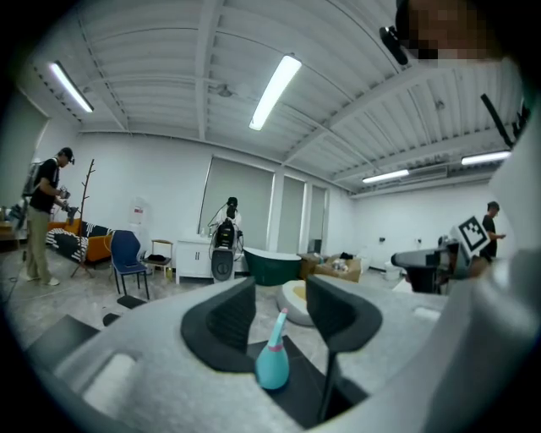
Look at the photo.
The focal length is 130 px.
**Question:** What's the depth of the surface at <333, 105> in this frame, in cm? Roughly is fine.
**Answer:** Roughly 169 centimetres.

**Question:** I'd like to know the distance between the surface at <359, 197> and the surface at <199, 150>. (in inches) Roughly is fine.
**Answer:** Somewhere around 213 inches.

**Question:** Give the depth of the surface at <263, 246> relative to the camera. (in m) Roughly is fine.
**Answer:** Close to 3.58 metres.

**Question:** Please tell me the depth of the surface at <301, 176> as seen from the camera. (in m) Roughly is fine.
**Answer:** Looks like 4.03 metres.

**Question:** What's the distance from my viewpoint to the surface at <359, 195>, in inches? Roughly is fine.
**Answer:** About 164 inches.

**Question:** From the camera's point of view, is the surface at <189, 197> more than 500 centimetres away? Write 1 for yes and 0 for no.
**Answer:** 0

